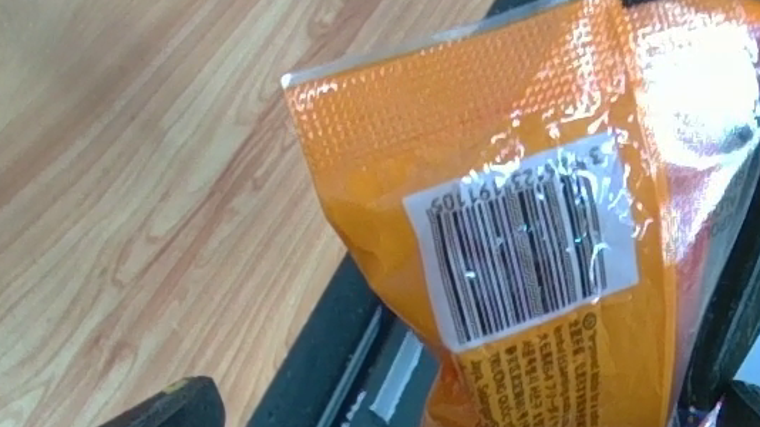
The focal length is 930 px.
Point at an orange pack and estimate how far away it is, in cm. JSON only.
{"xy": [532, 154], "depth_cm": 9.9}
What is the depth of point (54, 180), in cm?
33.6
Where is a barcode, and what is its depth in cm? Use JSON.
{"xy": [520, 239], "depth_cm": 10.2}
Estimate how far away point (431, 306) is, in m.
0.102
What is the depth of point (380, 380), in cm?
42.8
